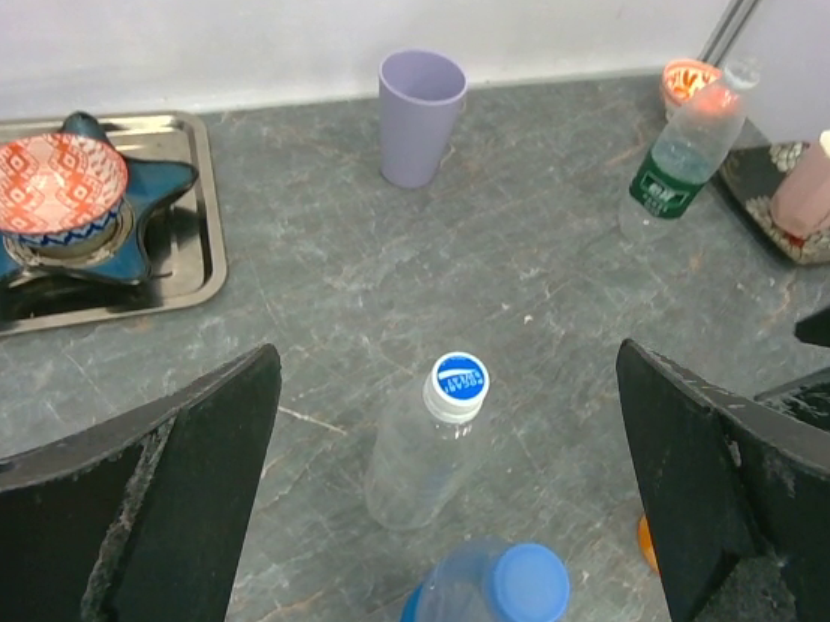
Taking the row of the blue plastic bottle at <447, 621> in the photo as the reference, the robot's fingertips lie above it.
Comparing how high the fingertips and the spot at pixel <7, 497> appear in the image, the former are higher.
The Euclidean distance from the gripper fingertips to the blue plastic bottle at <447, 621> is 7.8 inches.
